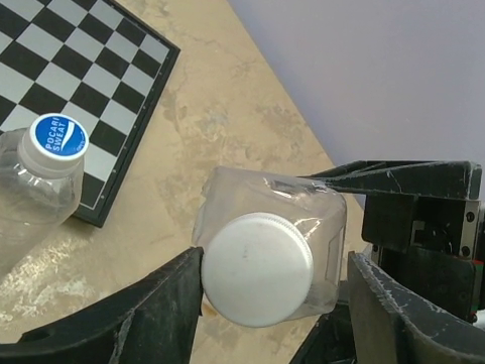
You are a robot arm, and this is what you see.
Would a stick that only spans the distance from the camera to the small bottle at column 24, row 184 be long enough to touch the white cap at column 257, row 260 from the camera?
yes
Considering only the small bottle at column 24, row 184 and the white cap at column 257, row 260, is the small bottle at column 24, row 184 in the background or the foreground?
the background
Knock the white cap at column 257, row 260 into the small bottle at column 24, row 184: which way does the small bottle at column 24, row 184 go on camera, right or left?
left
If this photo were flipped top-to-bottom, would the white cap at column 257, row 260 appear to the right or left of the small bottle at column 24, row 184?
right
